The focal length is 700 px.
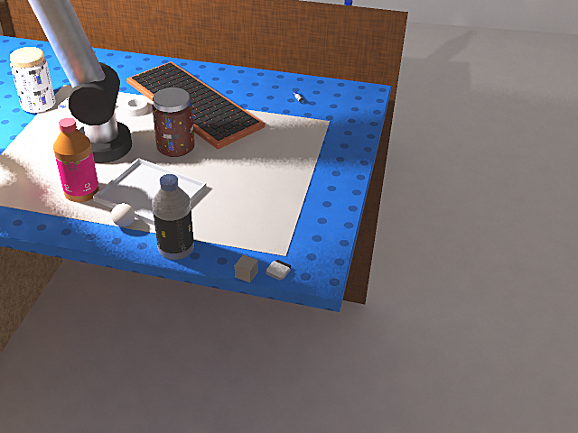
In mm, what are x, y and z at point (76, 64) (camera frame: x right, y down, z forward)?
(-397, -284, 1290)

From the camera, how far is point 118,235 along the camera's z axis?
1.255 metres

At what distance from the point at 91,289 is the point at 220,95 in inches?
39.99

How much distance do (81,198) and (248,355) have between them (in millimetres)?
968

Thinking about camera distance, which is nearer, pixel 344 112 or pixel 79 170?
pixel 79 170

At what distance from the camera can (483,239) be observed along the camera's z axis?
255.1 cm

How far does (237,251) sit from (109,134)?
394 mm

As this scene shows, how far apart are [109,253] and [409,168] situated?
184.8 cm

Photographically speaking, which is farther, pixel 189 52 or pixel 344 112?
pixel 189 52

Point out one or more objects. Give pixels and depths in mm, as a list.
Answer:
- jar (32, 79): 1490 mm
- plug (278, 270): 1189 mm
- bottle (172, 219): 1151 mm

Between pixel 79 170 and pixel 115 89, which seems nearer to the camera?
pixel 79 170

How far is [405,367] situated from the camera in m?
2.111

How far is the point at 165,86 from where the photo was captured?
1618mm

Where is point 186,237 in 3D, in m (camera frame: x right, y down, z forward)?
(-0.175, 0.036, 1.191)

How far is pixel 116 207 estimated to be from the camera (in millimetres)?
1250

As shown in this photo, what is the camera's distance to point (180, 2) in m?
1.746

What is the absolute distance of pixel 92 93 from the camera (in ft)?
4.316

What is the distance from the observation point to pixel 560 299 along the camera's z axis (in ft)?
7.685
